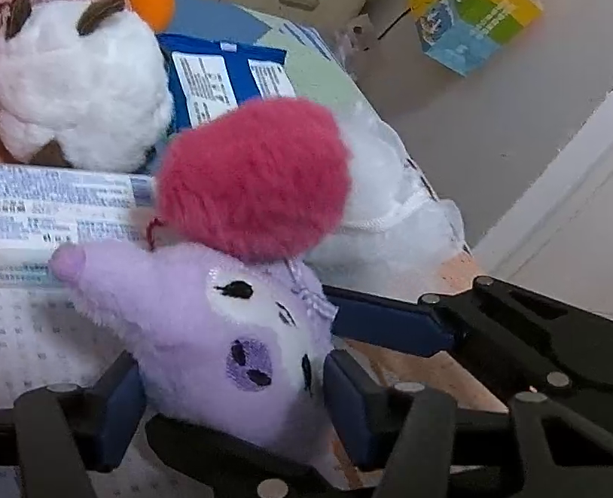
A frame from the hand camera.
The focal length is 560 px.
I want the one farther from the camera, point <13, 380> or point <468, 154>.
point <468, 154>

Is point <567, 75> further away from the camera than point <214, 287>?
yes

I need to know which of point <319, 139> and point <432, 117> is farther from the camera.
point <432, 117>

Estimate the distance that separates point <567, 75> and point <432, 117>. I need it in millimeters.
319 mm

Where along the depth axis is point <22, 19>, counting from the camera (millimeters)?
182 mm

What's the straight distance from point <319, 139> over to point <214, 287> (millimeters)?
52 mm

